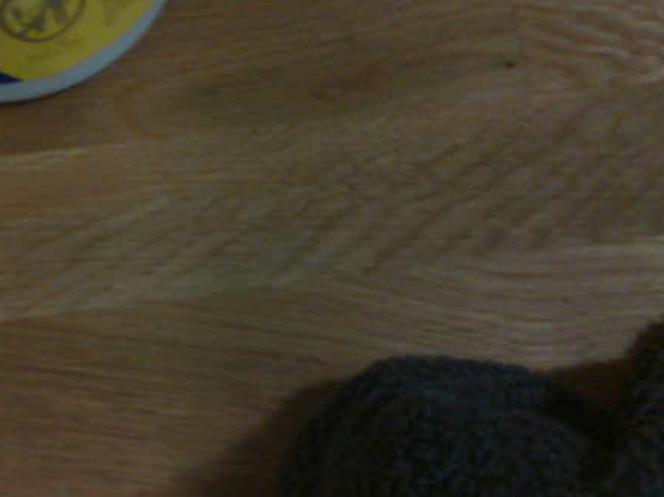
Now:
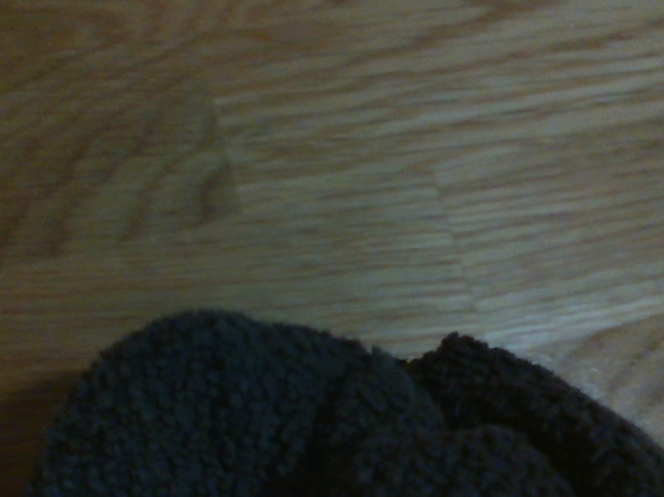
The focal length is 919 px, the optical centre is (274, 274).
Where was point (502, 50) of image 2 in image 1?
out of view
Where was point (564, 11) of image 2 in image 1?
out of view
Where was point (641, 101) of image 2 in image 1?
out of view
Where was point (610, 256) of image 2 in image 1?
out of view
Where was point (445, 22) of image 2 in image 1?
out of view
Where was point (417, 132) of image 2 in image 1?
out of view
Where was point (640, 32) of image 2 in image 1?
out of view
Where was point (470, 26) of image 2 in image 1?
out of view
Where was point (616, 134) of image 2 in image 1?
out of view
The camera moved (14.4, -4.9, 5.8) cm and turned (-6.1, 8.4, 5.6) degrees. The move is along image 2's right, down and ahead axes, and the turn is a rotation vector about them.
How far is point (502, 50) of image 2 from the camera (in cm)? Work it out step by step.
Same point in image 1: out of view, so can't triangulate
Depth by eye: about 24.7 cm
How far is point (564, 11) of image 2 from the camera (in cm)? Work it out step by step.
Same point in image 1: out of view, so can't triangulate
Depth by eye: about 25.2 cm
